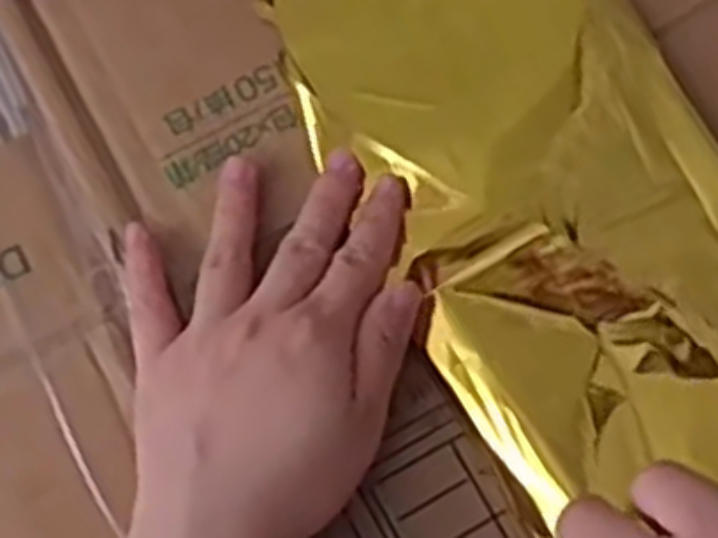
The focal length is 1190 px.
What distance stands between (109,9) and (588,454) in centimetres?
25.6

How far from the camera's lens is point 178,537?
0.366 meters

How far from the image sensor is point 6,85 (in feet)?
1.572

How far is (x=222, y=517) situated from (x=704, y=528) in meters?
0.144

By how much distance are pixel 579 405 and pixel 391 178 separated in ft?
0.353

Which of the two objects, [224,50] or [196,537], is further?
[224,50]

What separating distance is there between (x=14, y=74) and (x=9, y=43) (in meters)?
0.014

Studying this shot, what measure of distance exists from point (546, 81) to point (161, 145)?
14.8cm

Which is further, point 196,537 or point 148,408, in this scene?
point 148,408

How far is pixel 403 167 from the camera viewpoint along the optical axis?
0.441m

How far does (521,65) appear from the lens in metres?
0.447

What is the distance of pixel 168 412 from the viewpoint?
15.53 inches

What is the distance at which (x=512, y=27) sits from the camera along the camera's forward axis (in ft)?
1.484

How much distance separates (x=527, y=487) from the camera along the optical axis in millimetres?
400

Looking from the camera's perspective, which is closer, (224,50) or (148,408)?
(148,408)

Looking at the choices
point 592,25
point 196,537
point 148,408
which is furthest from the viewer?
point 592,25

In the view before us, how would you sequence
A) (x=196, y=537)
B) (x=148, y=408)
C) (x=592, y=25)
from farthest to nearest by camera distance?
(x=592, y=25) → (x=148, y=408) → (x=196, y=537)

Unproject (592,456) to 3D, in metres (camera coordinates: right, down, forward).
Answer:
(0.079, 0.064, 0.395)

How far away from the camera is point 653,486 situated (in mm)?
330

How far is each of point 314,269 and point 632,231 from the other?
0.116 m

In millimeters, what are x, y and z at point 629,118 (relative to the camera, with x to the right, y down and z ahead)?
(100, -56, 434)

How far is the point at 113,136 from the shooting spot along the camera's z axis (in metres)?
0.467

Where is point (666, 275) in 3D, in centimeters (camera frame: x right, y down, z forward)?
(11.1, 0.2, 41.9)
